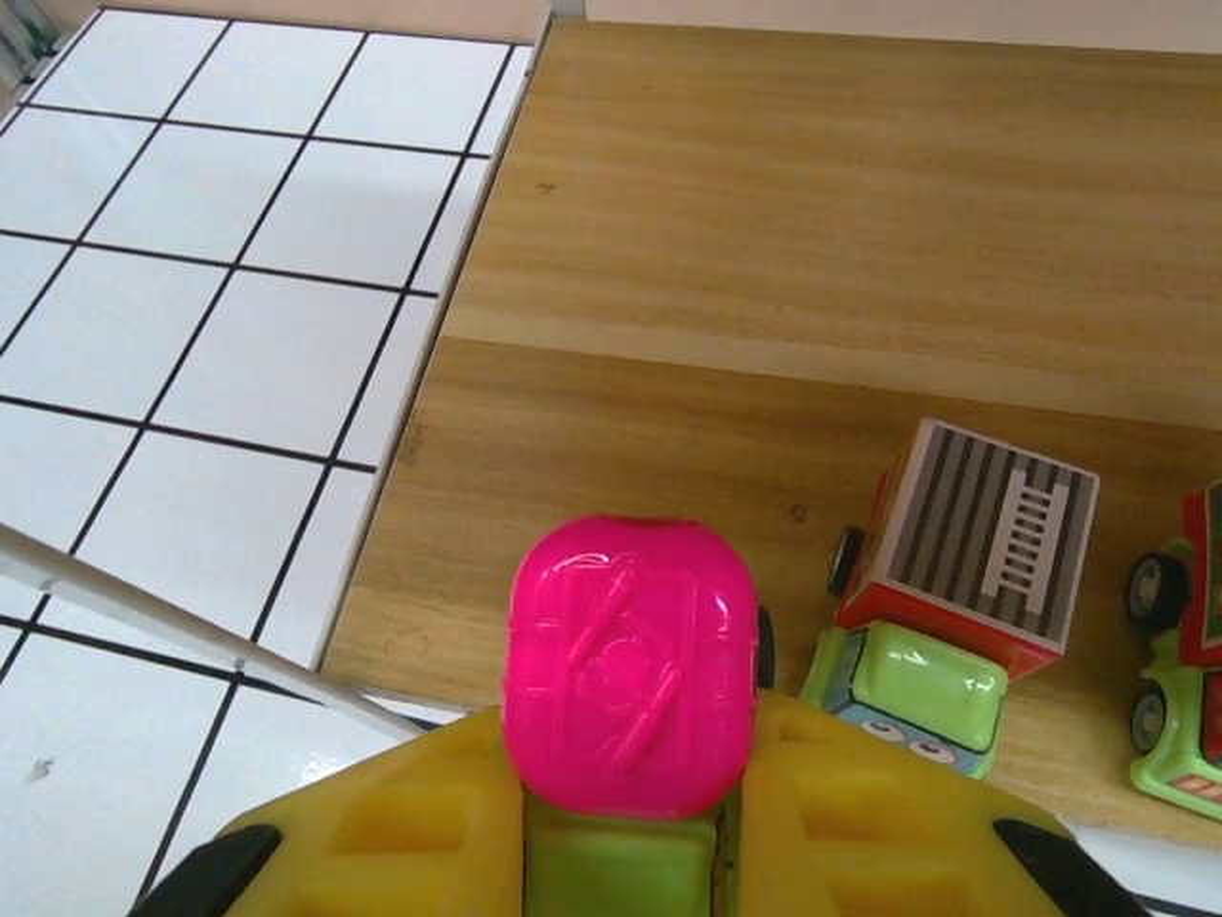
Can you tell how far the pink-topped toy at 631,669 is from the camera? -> 6.9 cm.
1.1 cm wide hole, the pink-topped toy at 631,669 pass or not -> No.
